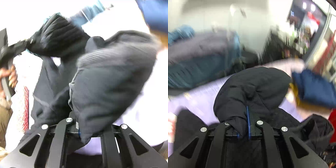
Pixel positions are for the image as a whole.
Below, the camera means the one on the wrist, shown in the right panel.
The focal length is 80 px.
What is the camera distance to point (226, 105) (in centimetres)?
9.6

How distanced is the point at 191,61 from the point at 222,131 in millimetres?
918

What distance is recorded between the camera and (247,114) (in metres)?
0.09

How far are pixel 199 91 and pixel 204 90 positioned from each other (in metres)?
0.03

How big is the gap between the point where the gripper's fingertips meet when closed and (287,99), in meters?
0.43

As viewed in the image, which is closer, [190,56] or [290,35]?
[190,56]

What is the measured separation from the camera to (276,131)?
6.9cm

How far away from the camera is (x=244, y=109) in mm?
96

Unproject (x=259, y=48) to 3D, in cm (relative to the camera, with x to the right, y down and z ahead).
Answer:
(14.9, -69.5, 145.9)

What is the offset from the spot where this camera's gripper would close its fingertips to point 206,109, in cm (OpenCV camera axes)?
(-20.1, 8.1, 19.4)

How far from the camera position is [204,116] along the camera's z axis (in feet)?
0.97

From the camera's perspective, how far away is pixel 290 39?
864 mm

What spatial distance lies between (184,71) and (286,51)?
1345 mm

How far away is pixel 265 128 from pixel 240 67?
974mm

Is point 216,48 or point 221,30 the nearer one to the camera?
point 216,48

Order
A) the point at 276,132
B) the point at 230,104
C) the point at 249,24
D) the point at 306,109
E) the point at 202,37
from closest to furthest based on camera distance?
the point at 276,132 → the point at 230,104 → the point at 306,109 → the point at 202,37 → the point at 249,24

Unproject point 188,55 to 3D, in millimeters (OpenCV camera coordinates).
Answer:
(-658, -313, 595)

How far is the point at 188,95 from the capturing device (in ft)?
1.14

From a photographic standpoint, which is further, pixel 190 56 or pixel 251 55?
pixel 251 55

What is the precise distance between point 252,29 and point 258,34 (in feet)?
0.47

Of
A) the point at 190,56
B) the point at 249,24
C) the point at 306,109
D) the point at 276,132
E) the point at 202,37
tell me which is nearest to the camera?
the point at 276,132

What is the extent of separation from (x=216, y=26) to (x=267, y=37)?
0.95 meters

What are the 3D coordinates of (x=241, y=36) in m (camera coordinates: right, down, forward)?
(-0.168, -0.857, 1.245)

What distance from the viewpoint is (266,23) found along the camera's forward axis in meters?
1.06

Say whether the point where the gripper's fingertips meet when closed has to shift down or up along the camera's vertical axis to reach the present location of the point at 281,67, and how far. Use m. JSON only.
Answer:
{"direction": "up", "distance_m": 0.185}

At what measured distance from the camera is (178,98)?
299 millimetres

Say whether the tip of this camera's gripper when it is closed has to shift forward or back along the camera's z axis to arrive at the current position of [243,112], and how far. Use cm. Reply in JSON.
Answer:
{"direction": "back", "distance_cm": 3.7}
